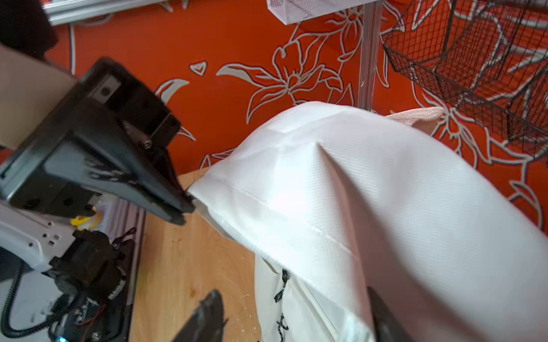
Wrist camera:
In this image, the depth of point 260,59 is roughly 26.3 in.
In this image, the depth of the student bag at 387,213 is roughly 4.3 in.
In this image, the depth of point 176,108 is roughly 27.2 in.
